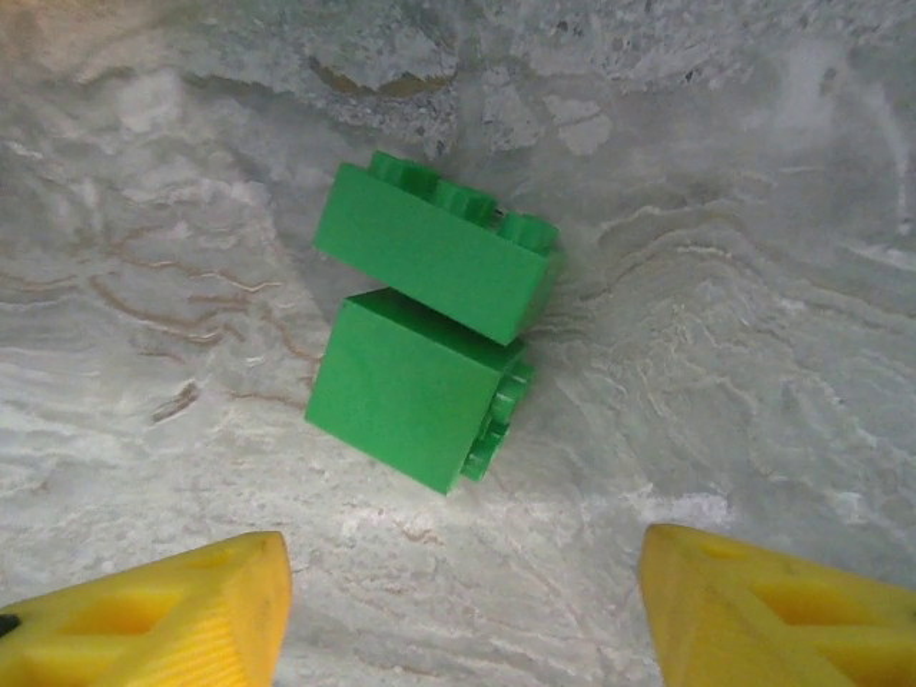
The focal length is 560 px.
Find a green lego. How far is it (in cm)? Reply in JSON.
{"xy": [415, 390], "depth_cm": 12.0}
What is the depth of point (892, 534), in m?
0.127
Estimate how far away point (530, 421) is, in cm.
14.7
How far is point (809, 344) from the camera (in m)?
0.124
